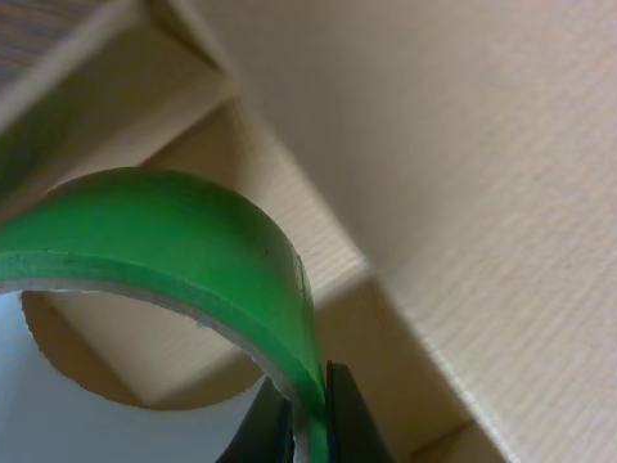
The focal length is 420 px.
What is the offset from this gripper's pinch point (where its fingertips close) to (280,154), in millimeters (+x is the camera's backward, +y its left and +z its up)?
(-79, 12, 66)

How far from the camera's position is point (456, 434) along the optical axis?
0.633 feet

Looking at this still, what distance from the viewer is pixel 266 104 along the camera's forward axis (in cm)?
16.9

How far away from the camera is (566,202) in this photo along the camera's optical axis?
175mm

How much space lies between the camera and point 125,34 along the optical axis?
16.5 centimetres

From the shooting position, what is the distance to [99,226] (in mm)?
74

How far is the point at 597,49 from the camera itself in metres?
0.161

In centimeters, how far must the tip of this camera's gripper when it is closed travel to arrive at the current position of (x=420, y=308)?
10.5

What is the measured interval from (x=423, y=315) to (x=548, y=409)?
7.9cm

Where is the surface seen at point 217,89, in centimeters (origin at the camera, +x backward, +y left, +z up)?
(-16.9, 3.7, 5.8)

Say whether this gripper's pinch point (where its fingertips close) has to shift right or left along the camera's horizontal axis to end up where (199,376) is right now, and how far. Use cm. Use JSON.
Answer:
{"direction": "left", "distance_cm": 5.1}

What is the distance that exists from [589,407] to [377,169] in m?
0.153

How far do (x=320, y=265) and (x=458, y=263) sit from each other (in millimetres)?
60

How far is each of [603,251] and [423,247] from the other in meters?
0.078

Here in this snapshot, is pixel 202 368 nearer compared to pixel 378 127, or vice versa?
pixel 378 127

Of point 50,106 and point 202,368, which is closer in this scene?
point 50,106

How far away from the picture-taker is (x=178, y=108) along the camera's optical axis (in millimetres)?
171

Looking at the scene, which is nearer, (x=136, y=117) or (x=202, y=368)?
(x=136, y=117)

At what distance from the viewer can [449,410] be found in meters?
0.198

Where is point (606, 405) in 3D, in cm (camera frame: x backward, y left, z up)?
(-19.5, -14.1, -8.3)

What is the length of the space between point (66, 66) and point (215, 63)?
61 millimetres

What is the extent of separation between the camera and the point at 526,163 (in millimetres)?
172

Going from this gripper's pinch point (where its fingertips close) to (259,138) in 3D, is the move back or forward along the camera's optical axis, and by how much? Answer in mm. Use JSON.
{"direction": "forward", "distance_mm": 78}

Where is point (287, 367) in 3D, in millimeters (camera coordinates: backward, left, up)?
(-74, 4, -24)

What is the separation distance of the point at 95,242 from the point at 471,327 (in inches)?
6.59
